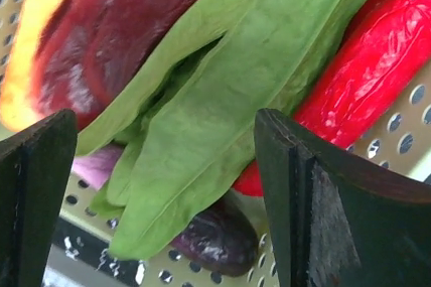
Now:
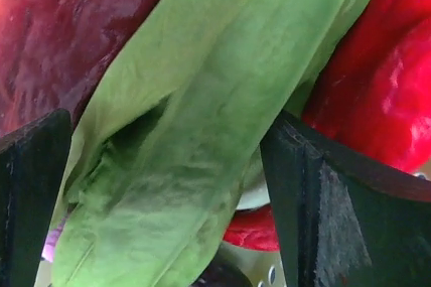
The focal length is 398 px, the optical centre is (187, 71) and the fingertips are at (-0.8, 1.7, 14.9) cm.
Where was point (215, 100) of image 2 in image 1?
[259, 37]
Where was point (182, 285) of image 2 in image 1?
[194, 209]
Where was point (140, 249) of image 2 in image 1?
[176, 158]
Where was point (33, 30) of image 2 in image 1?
out of view
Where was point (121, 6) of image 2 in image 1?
out of view
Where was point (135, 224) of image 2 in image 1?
[180, 132]
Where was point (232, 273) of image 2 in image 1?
[241, 218]
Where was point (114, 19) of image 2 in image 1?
out of view
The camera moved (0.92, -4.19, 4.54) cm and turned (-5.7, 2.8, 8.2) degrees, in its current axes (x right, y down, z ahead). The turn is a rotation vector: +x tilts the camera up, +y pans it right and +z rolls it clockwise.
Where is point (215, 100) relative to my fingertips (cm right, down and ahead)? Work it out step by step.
Same point in image 1: (259, 37)
Lens distortion: small
Corrected for the turn = (259, 37) rotated by (5.7, -2.8, -8.2) degrees = (232, -12)
Shift in y = -12 − 100 = -112 px
Pixels from centre = -12 − 71 = -83 px
Depth = (focal length × move down − pixels from centre × move ahead) / shift = (398 × (-4.19) − (-83) × 4.54) / (-112) = (-1667.62 − (-376.82)) / (-112) = -1290.8 / (-112) = 11.5 cm
Right of the camera = (x − centre x) × depth / focal length = (215 − 187) × 11.5 / 398 = 0.8 cm
Down from the camera = (y − centre y) × depth / focal length = (100 − 71) × 11.5 / 398 = 0.8 cm
From the fingertips = (right, down, depth) − fingertips = (0.8, 0.8, 11.5) − (-0.8, 1.7, 14.9) = (1.6, -0.9, -3.4) cm
Between the fingers? no
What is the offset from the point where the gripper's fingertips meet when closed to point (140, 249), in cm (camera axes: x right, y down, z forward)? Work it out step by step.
Same point in image 1: (176, 158)
Lens distortion: small
Corrected for the turn = (176, 158) rotated by (5.7, -2.8, -8.2) degrees = (166, 120)
Shift in y = 120 − 249 = -129 px
Pixels from centre = 120 − 71 = 49 px
Depth = (focal length × move down − pixels from centre × move ahead) / shift = (398 × (-4.19) − 49 × 4.54) / (-129) = (-1667.62 − 222.46) / (-129) = -1890.08 / (-129) = 14.7 cm
Right of the camera = (x − centre x) × depth / focal length = (140 − 187) × 14.7 / 398 = -1.7 cm
Down from the camera = (y − centre y) × depth / focal length = (249 − 71) × 14.7 / 398 = 6.6 cm
From the fingertips = (right, down, depth) − fingertips = (-1.7, 6.6, 14.7) − (-0.8, 1.7, 14.9) = (-0.9, 4.9, -0.2) cm
Between the fingers? no
